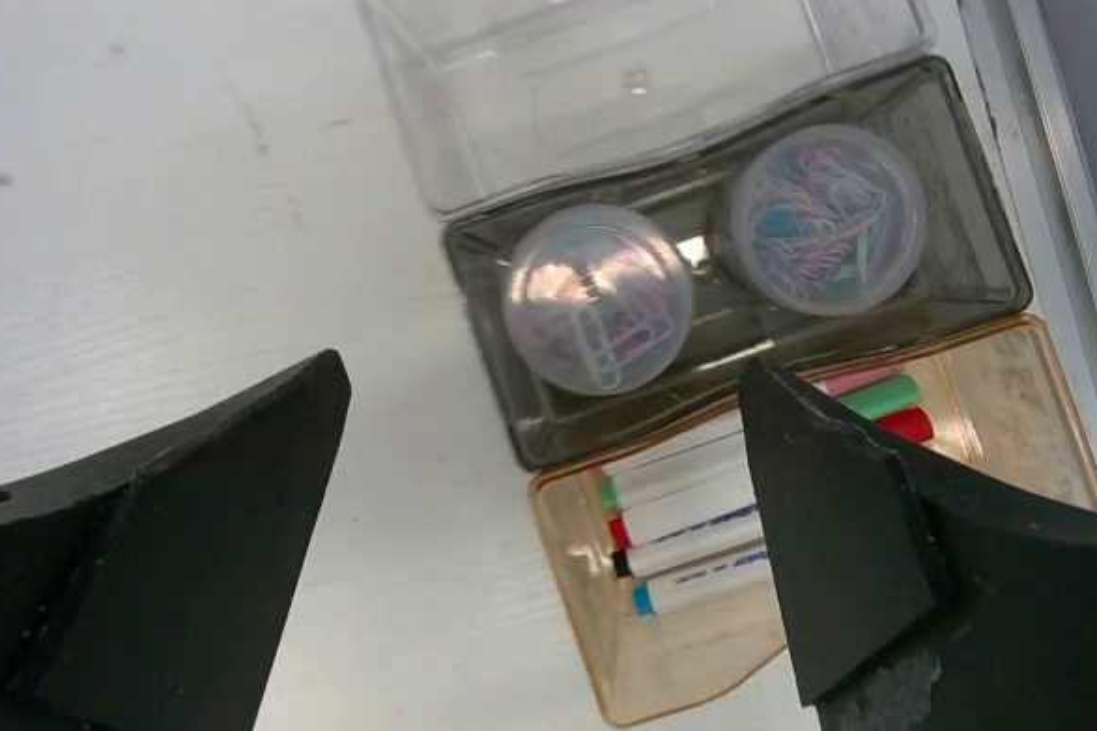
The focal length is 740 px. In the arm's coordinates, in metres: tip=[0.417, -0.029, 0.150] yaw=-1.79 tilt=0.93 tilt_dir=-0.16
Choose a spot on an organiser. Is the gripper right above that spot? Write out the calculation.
Organiser: at (997, 402)
Going straight down, the gripper lands at: (572, 357)
Offset right in the image ≈ 0.143 m
Offset up in the image ≈ -0.016 m
Image right, in the arm's axes = (cos(yaw), sin(yaw)) = (cos(-1.79), sin(-1.79)) = (-0.217, -0.976)
Image up, in the arm's axes = (-sin(yaw), cos(yaw)) = (0.976, -0.217)
Move = offset right * image right + offset up * image up = 0.143 * (-0.217, -0.976) + (-0.016) * (0.976, -0.217) = (-0.047, -0.136) m
New position = tip + move = (0.417, -0.029) + (-0.047, -0.136) = (0.370, -0.165) m
Distance to move = sqrt((-0.047)^2 + (-0.136)^2) = 0.144 m
Lined up (within 0.02 m)? 0.144 >= 0.02, so no
